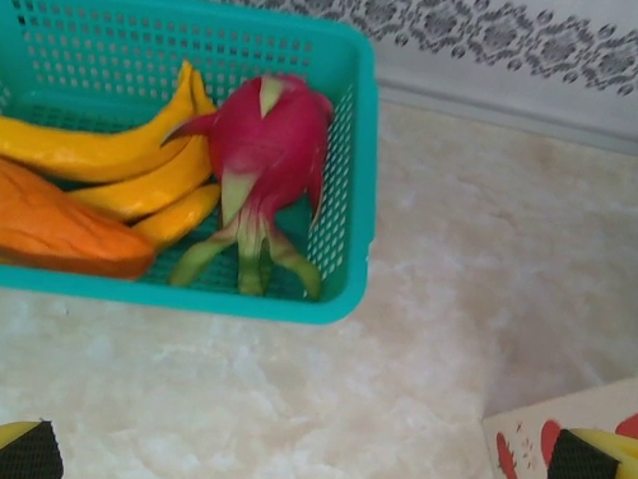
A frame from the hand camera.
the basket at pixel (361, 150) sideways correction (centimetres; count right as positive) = +4
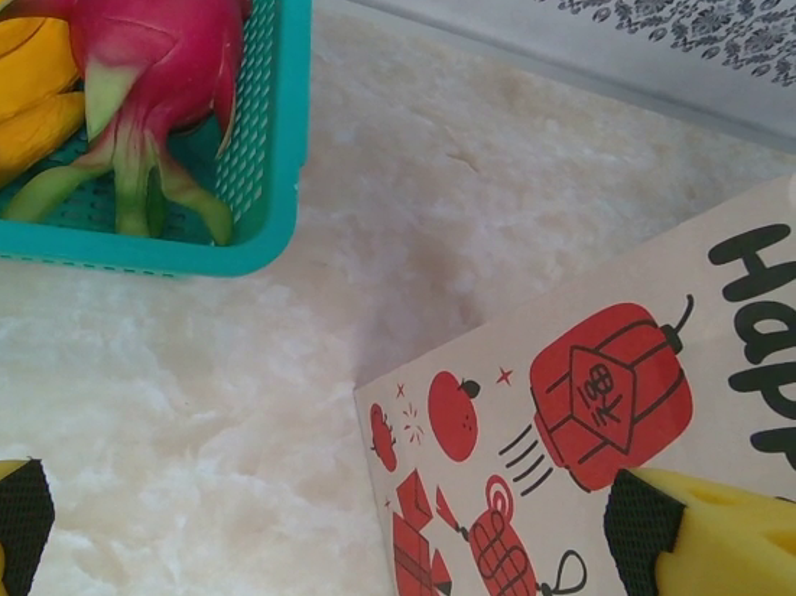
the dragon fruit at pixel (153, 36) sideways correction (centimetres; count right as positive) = -9
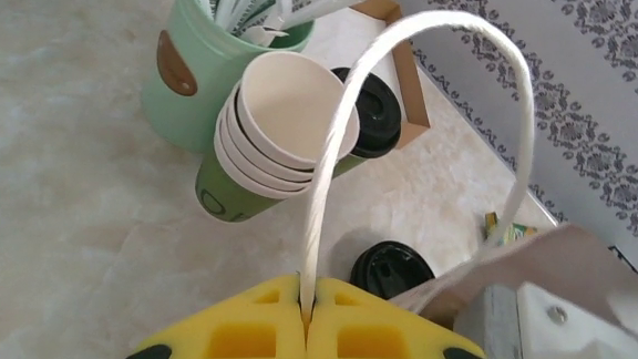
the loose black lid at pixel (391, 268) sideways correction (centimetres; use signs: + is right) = +8
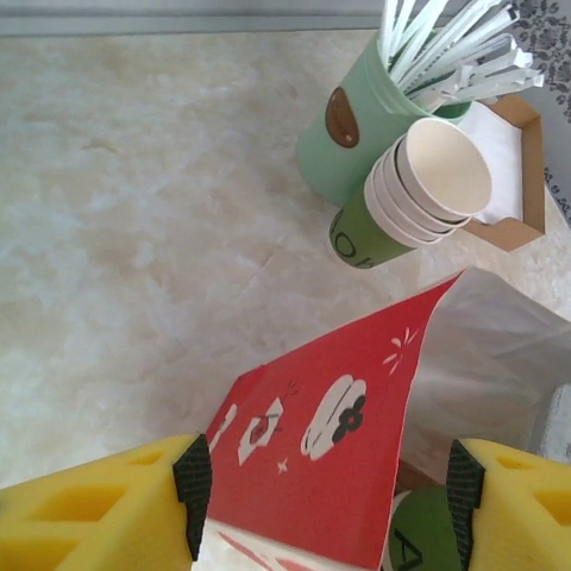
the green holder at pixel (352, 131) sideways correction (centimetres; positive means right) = +2
